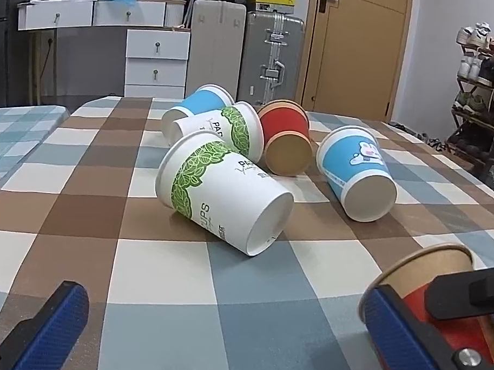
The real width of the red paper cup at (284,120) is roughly 5.6 cm.
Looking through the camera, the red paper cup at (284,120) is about 44.6 cm away.
